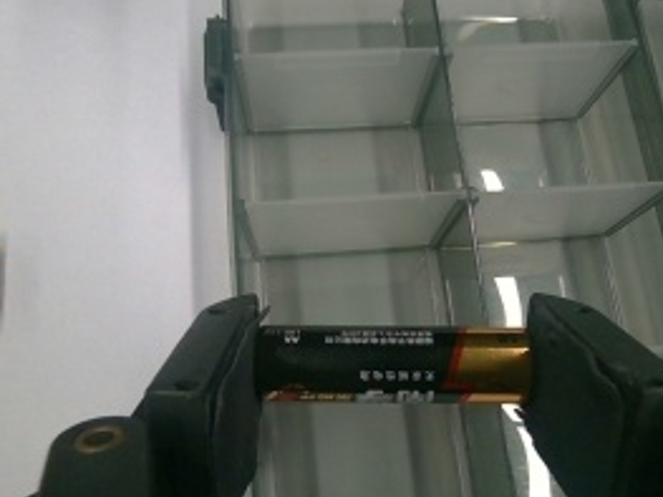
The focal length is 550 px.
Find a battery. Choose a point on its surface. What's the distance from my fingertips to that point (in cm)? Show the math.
Where the fingertips would meet: pixel (387, 342), depth ≈ 11.2 cm
Battery: pixel (392, 367), depth ≈ 8.3 cm
Forward = object depth − fingertip depth = 8.3 − 11.2 = -2.9 cm
Right of the fingertips ≈ -0.2 cm
Down from the fingertips ≈ 0.2 cm
Total distance = √(forward² + right² + down²) = √((-2.9)² + (-0.2)² + 0.2²) = 2.9 cm
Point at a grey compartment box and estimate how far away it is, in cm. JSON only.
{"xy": [467, 251], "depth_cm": 15.6}
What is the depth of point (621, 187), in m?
0.15
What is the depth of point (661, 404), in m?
0.06
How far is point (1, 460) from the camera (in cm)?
16.8
